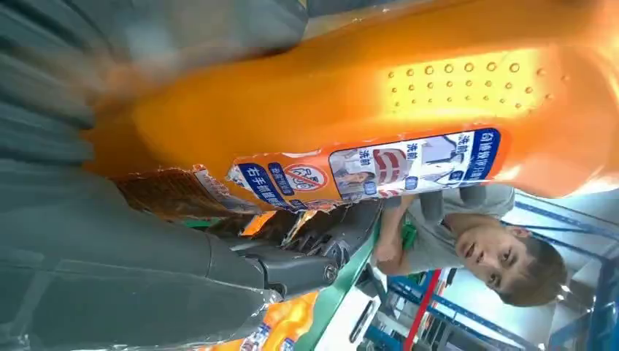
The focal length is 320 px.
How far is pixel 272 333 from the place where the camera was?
0.469 m

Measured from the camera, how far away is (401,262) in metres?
1.078

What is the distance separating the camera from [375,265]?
1.065m

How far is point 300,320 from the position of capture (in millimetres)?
498
